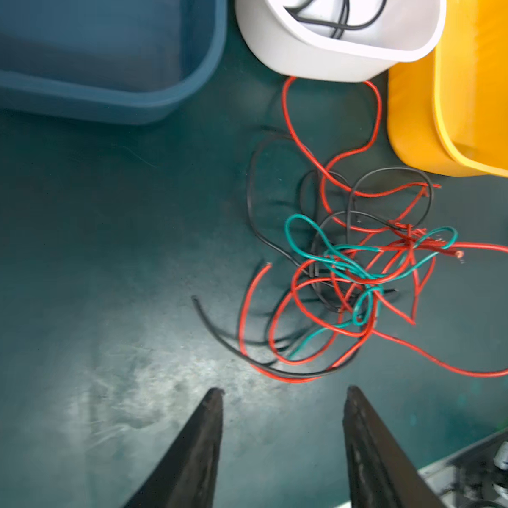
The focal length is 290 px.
If this photo were printed across a two-page spread, which page would the yellow tub at pixel (x=463, y=96) be on, left or right? Answer: right
Which way should I slide the crop box to centre the blue bin at pixel (x=99, y=60), right or left? Answer: left
